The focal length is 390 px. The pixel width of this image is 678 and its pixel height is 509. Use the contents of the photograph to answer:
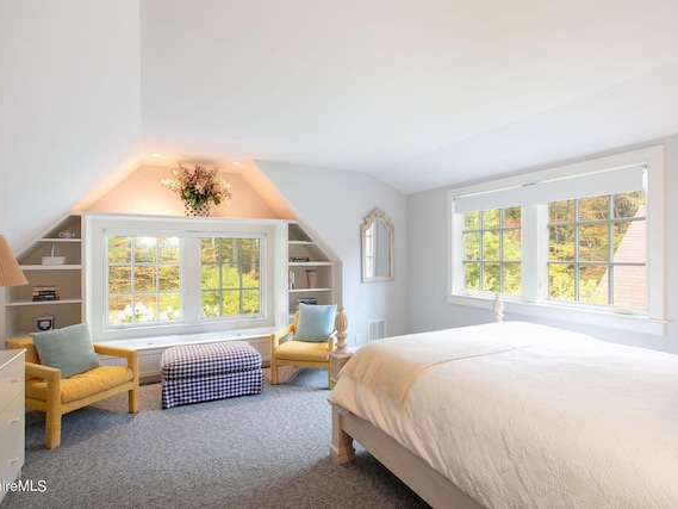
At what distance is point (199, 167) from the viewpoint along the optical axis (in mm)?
4208

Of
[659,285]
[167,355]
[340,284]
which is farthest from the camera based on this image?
[340,284]

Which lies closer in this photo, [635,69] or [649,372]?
[649,372]

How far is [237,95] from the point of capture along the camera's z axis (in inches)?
101

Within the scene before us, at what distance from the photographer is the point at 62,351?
2.92 metres

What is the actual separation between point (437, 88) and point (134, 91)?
190 cm

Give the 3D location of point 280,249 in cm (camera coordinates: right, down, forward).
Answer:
(-69, -6, 462)

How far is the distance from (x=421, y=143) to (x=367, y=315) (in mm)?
2224

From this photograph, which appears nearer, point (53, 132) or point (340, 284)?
point (53, 132)

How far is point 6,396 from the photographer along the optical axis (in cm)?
195

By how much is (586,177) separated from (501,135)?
2.50 ft

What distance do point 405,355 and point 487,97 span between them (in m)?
1.77

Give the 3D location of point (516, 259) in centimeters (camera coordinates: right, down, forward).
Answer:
(178, 5, 392)

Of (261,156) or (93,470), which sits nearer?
(93,470)

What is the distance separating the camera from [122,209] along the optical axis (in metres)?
4.23

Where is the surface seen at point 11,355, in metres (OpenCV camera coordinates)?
(-1.74, 0.54, 2.06)

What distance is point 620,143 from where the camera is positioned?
114 inches

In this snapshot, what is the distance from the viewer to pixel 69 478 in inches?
88.0

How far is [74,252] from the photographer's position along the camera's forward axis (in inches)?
157

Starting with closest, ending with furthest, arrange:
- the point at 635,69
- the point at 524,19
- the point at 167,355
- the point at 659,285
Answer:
1. the point at 524,19
2. the point at 635,69
3. the point at 659,285
4. the point at 167,355

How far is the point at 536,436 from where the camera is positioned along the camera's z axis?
130 centimetres

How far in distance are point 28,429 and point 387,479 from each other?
2.62 meters

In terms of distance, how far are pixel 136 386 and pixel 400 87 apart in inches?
119
